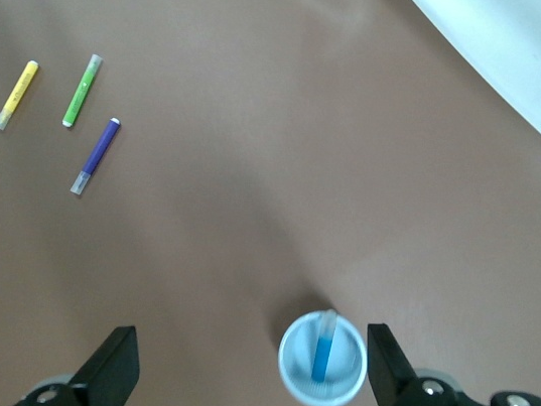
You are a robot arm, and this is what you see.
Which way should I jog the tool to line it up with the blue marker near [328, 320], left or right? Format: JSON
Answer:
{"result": "right"}
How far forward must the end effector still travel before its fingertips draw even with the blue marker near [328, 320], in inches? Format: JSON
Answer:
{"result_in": 9.0}
